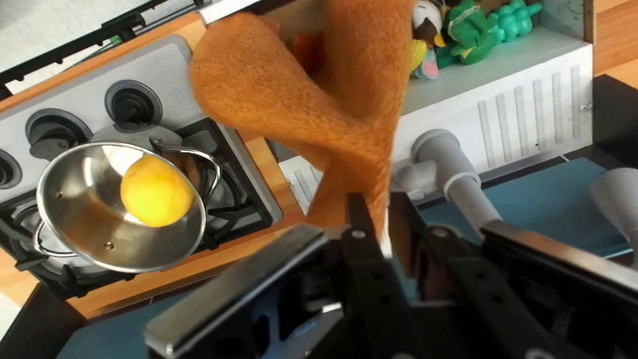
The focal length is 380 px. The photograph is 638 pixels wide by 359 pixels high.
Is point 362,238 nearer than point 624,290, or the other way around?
point 624,290

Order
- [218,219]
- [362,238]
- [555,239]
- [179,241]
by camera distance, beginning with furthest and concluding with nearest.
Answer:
[218,219], [179,241], [555,239], [362,238]

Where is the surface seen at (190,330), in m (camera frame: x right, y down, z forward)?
(-0.026, 0.031, 0.078)

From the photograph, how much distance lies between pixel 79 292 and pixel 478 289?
47.9 centimetres

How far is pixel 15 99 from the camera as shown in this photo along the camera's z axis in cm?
33.5

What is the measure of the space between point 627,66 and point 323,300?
1.301ft

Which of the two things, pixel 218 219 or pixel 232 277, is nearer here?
pixel 232 277

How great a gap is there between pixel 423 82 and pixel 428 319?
0.325m

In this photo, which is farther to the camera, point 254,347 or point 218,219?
point 218,219

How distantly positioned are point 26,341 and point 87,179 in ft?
0.729

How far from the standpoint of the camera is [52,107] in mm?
333

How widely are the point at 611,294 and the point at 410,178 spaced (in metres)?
0.260

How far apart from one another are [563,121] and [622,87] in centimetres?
5.4

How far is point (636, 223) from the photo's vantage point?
0.749 feet

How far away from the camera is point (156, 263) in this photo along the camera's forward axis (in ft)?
1.089

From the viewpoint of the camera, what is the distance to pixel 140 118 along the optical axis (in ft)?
1.110

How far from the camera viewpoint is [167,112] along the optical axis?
1.123 ft

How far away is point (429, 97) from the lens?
359 millimetres

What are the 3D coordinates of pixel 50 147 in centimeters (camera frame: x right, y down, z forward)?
(-23.8, -2.9, 33.9)

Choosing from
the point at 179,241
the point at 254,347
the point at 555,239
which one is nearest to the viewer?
the point at 254,347

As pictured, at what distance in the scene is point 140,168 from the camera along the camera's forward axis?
1.025ft

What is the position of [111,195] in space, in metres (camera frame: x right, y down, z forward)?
(-0.193, 0.015, 0.355)

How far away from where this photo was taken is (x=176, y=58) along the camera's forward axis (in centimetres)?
32.1
